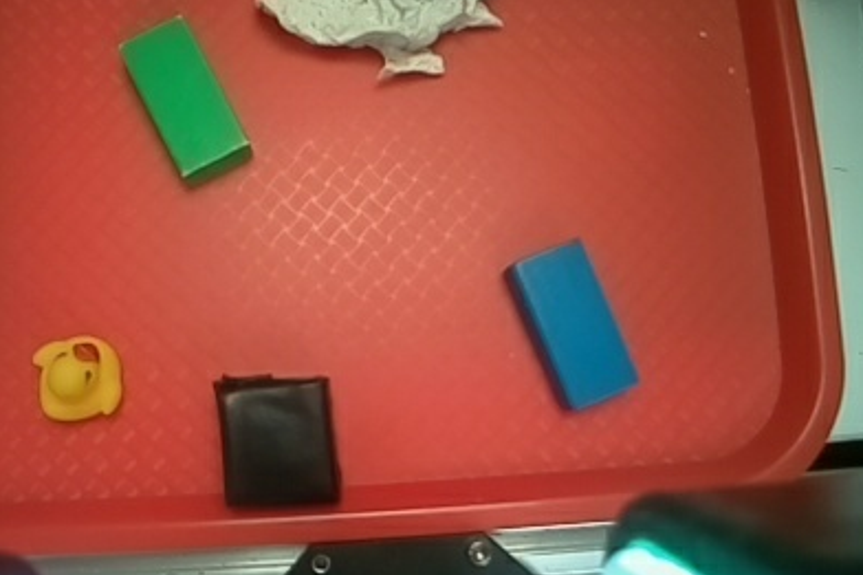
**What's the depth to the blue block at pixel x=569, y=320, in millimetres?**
291 mm

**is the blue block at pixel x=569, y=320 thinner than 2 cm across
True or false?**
false

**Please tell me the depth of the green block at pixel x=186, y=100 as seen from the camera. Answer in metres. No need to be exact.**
0.29 m

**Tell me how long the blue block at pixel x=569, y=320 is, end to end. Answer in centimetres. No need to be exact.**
6 cm

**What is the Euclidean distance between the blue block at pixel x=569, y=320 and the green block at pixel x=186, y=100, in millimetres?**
179 mm

